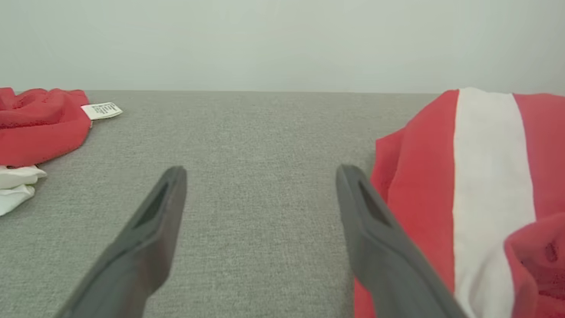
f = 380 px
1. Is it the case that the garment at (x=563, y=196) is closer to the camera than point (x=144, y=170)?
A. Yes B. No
A
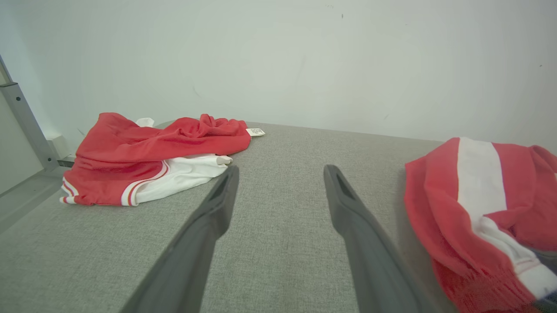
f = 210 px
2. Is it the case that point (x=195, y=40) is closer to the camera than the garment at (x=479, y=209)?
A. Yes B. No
B
